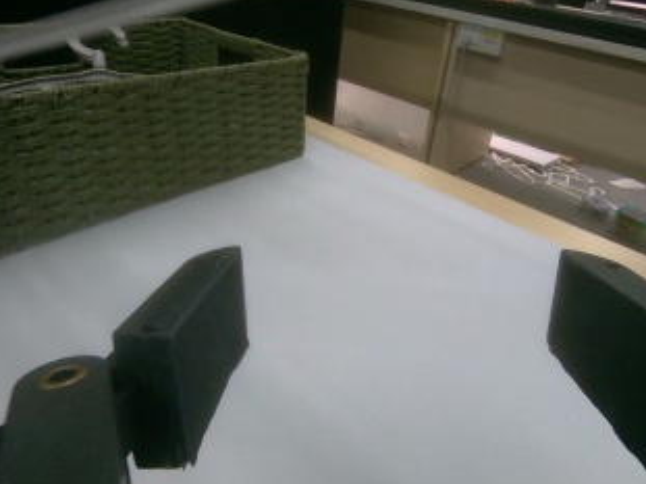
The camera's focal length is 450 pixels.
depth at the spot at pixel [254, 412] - 10.5 inches
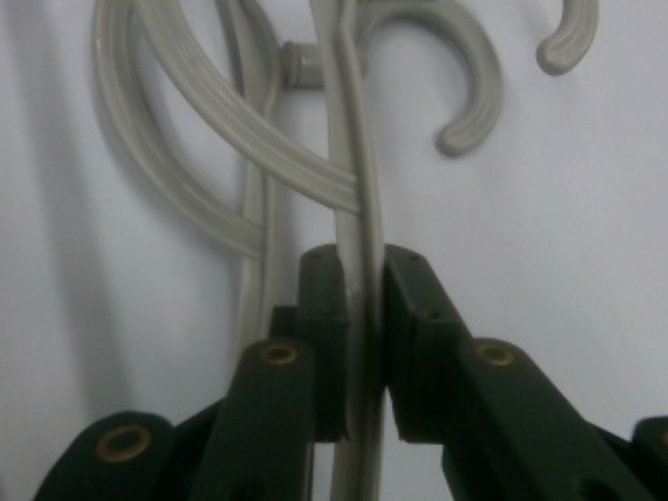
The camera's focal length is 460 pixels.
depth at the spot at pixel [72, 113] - 5.0 inches
